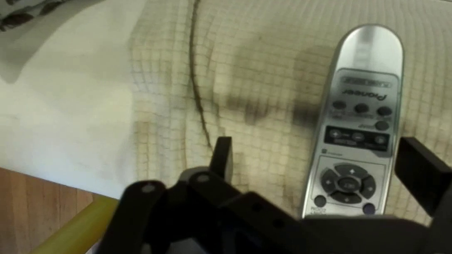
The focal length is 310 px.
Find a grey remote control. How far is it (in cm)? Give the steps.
Position in the image: (357, 148)
Opposite edges: (319, 117), (398, 132)
Size in pixels = sqrt((398 - 319)**2 + (132 - 117)**2) = 80 px
Physical size ~ 4.3 cm
Distance = focal length * physical size / size in pixels = 310 * 4.3 / 80 = 16.7 cm
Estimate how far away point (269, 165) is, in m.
0.197
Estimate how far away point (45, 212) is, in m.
1.108
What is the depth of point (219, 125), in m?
0.196
